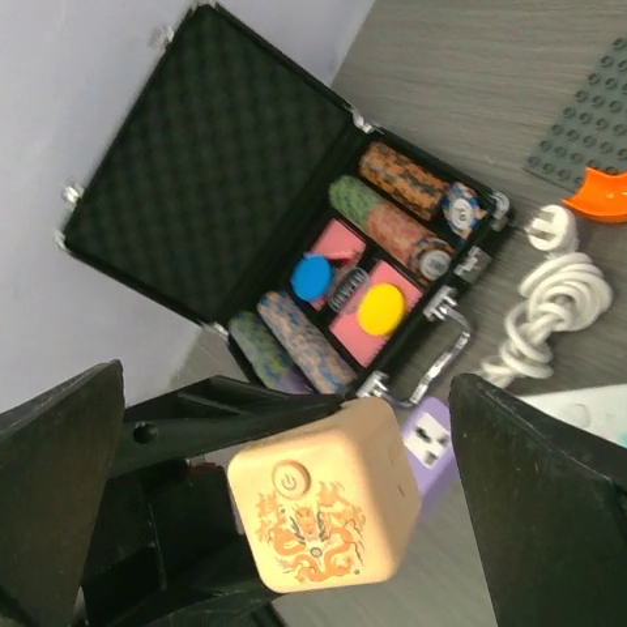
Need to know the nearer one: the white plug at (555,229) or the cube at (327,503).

The cube.

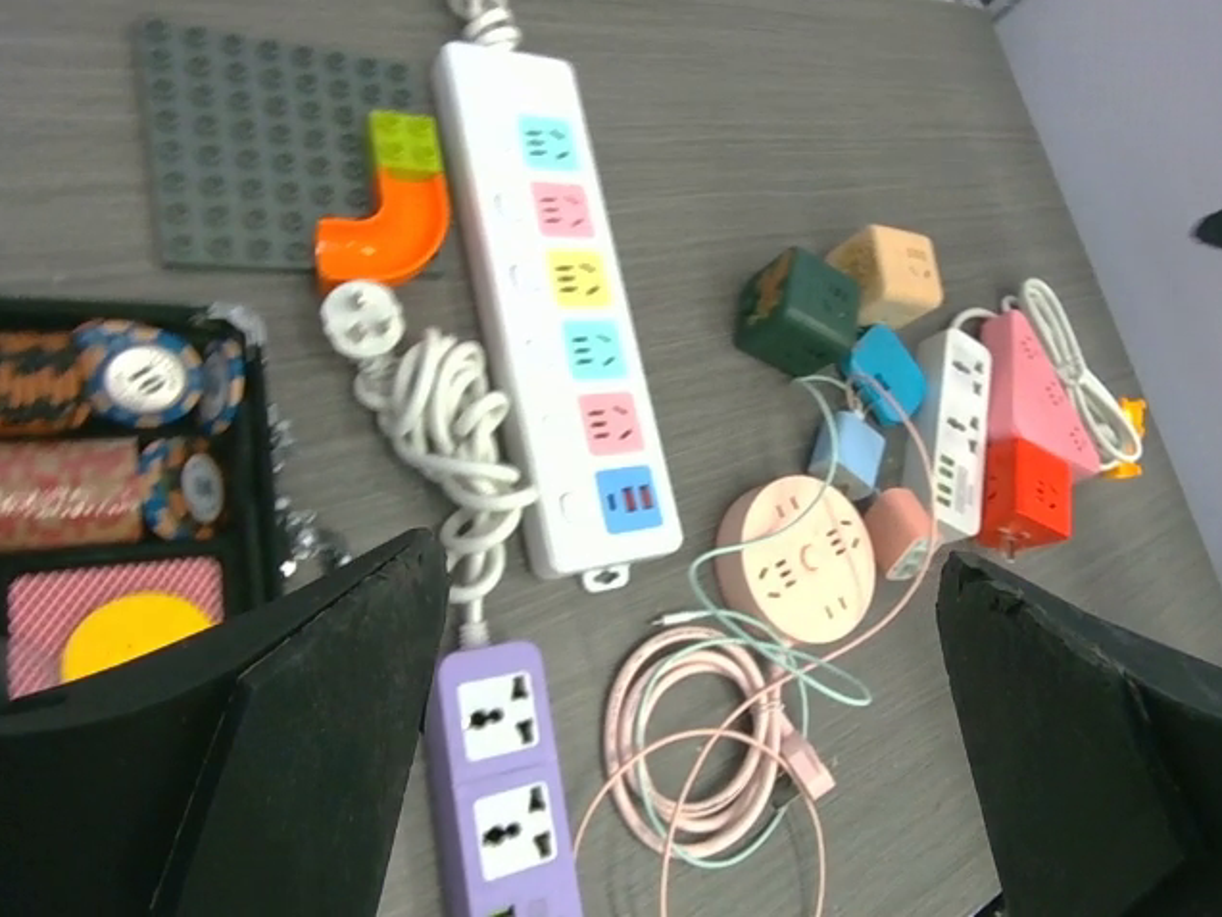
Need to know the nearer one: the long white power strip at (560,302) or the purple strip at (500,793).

The purple strip.

